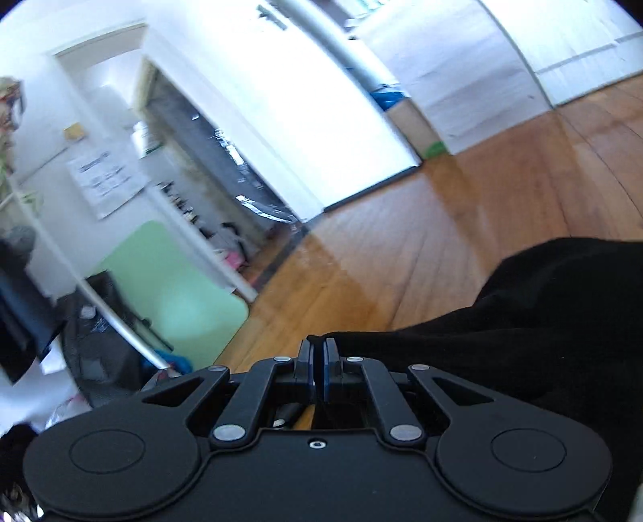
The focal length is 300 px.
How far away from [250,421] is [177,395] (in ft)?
0.095

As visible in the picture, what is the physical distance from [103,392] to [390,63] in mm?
1533

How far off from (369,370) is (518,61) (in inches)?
44.37

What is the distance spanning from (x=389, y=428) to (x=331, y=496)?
2.2cm

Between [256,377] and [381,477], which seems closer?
[381,477]

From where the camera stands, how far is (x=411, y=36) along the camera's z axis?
0.753m

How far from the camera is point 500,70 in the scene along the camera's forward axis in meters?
0.681

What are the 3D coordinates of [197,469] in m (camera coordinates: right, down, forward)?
(-0.022, 0.035, 0.045)

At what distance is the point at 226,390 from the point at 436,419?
6.0 centimetres

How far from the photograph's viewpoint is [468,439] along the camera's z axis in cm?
5.1

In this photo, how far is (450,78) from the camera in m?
0.805

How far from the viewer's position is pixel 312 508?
38 mm

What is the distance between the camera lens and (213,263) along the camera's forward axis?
1313mm

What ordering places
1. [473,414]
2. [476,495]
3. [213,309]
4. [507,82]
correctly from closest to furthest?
[476,495]
[473,414]
[507,82]
[213,309]

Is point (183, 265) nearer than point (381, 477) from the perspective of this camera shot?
No

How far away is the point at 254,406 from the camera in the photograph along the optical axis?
0.067 metres

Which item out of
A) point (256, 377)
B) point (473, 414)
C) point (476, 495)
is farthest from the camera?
point (256, 377)

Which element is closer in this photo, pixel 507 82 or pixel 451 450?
pixel 451 450

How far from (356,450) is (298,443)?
12 mm

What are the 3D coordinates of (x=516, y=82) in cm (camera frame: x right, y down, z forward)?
(67.4, -66.8, 67.6)

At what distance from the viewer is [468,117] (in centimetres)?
87.7

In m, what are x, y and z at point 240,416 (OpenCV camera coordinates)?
(-0.017, 0.031, 0.062)

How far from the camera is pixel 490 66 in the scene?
690 millimetres
